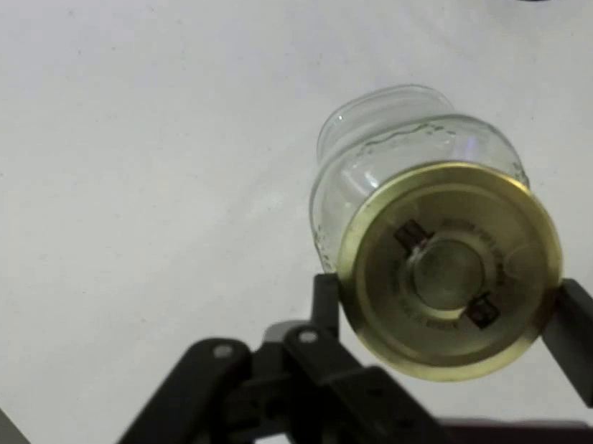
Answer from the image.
Set the gripper width for the gold lid seen at (x=449, y=259): how wide is it?
(A) 10.4 centimetres
(B) 3.9 centimetres
(C) 6.4 centimetres
(D) 16.9 centimetres
=> C
What's the range from the camera to the gold lid seen at (x=449, y=259)?
(A) 27.9 centimetres
(B) 14.9 centimetres
=> B
